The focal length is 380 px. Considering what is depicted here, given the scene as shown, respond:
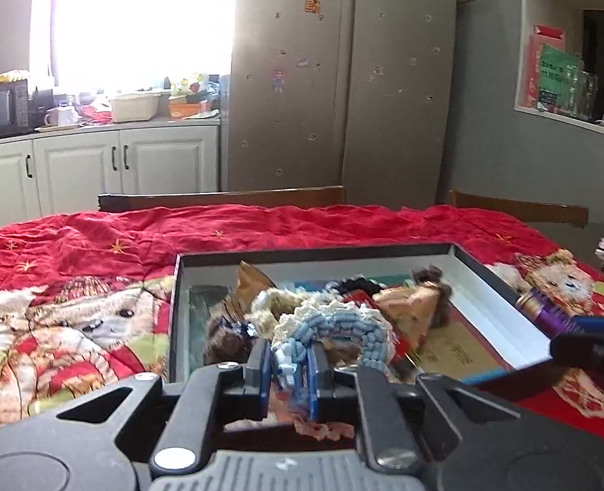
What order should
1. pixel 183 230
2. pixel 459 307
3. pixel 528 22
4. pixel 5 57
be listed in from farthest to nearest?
1. pixel 5 57
2. pixel 528 22
3. pixel 183 230
4. pixel 459 307

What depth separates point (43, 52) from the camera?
1.548m

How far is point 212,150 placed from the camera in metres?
1.647

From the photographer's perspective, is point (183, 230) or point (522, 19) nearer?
point (183, 230)

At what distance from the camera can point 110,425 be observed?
6.5 cm

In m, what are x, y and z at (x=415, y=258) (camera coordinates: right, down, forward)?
(0.131, 0.014, 0.427)

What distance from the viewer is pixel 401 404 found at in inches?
3.46

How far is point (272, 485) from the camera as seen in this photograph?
51 mm

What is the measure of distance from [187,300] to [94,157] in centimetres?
150.5

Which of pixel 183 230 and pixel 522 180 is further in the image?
pixel 522 180

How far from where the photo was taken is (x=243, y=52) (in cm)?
119.3

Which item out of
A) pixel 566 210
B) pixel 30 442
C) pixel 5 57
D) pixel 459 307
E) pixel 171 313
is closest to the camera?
pixel 30 442

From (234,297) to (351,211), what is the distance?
1.103 feet

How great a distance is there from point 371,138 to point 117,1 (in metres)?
1.597

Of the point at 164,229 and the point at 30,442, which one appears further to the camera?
the point at 164,229

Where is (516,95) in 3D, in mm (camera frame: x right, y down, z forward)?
(795, -558, 1169)

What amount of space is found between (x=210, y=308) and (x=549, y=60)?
132.6 centimetres

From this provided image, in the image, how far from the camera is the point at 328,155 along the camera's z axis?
1.421 meters

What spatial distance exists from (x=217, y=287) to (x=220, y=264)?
0.023 m

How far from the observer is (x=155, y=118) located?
163.0 centimetres

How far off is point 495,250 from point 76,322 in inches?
21.49

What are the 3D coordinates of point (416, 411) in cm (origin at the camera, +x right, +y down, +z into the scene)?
(2.9, 4.1, 8.6)

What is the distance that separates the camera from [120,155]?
1545 millimetres
